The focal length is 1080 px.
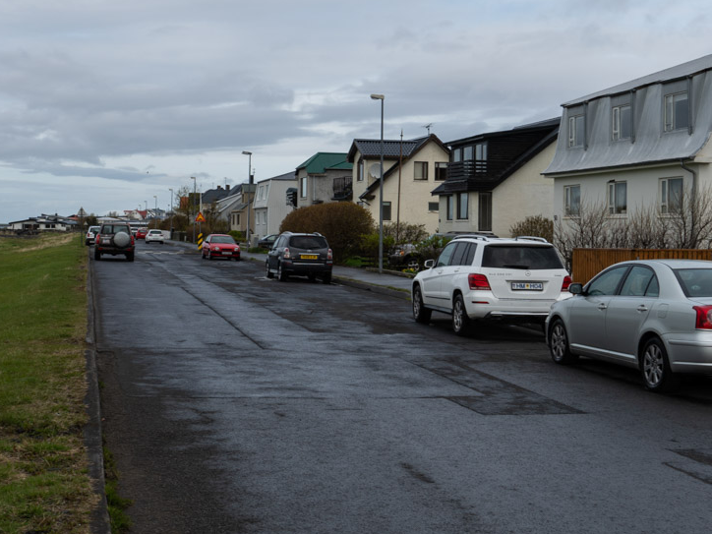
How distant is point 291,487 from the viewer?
8.02 m

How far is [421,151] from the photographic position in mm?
71725

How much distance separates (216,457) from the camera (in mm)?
9049

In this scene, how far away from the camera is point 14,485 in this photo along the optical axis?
697cm

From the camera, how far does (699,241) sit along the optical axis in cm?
3101

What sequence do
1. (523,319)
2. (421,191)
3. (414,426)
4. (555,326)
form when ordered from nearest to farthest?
(414,426) → (555,326) → (523,319) → (421,191)

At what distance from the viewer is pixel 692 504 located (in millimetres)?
7673

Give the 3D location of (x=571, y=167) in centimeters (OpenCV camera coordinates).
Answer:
(831, -390, 4251)

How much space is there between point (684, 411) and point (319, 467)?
493 centimetres

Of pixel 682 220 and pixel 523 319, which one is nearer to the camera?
pixel 523 319

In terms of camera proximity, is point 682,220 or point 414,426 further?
point 682,220

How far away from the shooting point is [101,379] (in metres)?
13.5

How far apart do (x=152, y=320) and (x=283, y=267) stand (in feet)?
56.2

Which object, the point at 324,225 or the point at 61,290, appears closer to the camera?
the point at 61,290

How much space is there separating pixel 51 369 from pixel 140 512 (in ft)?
19.1

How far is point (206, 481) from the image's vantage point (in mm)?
8189

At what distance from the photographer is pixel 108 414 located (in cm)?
1102

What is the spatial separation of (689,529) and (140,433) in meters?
5.09

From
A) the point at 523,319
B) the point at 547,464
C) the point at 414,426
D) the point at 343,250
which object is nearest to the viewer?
the point at 547,464

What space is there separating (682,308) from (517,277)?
705cm

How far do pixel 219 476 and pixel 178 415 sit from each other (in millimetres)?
2845

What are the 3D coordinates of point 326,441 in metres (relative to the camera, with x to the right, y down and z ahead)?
(-0.28, 1.54, 9.78)

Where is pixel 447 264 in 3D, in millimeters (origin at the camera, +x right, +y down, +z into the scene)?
(1771, -77, 21401)
